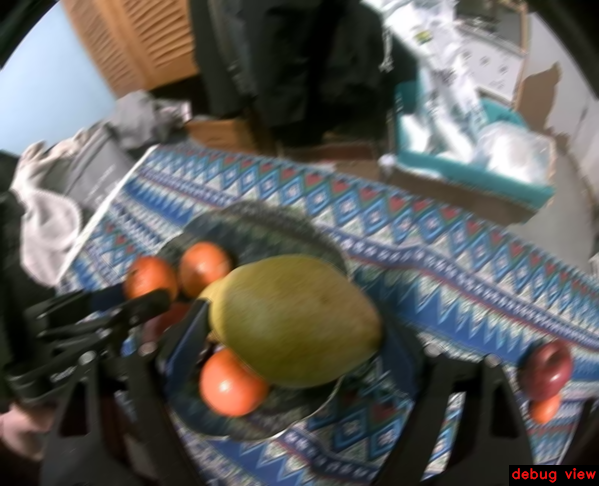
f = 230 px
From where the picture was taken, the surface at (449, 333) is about 16 cm away.
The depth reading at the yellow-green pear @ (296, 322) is 8 cm.
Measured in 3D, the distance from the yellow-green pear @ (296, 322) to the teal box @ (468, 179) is 38 cm.
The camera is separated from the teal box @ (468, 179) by 29 cm.
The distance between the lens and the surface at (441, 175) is 31 cm.
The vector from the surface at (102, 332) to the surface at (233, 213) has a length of 21 cm.
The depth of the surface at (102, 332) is 9 cm.
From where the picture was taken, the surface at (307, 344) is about 8 cm away.
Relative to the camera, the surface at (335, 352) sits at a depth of 8 cm.
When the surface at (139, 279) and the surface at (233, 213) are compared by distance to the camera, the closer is the surface at (139, 279).
